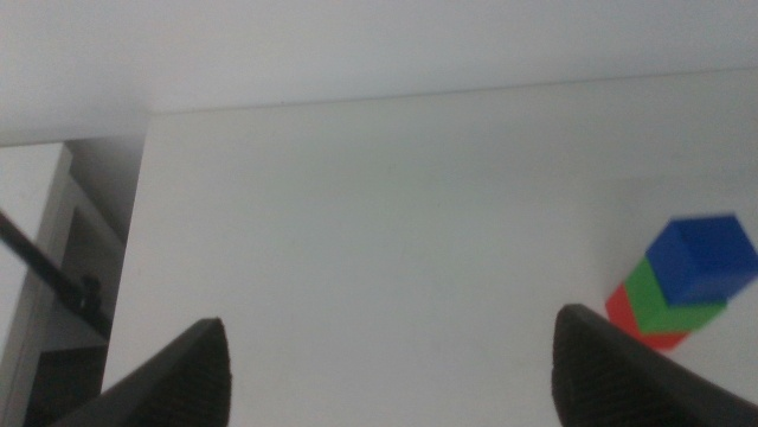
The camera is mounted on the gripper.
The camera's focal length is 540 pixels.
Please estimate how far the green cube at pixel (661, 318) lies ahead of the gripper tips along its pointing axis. Still 10.5 in.
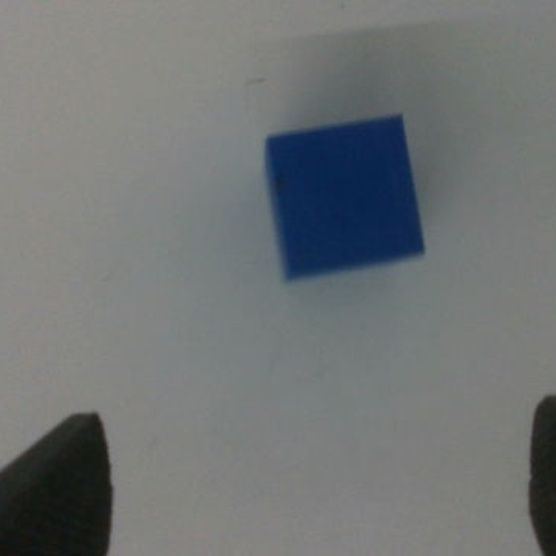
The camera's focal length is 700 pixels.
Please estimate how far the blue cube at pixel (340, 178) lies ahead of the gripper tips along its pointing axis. Still 6.1 in.
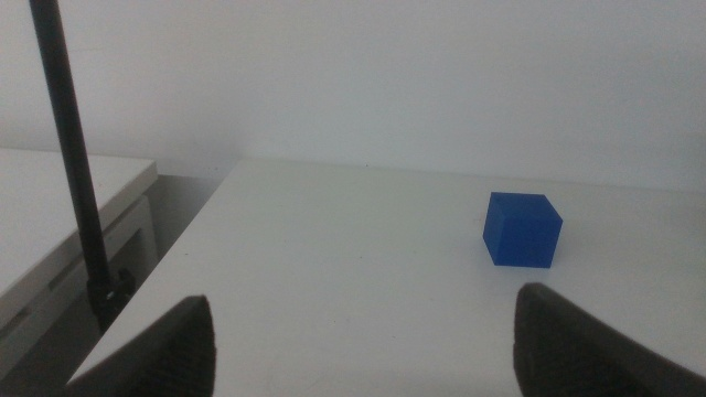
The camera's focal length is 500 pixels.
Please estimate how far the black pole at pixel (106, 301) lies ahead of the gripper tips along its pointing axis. Still 12.5 in.
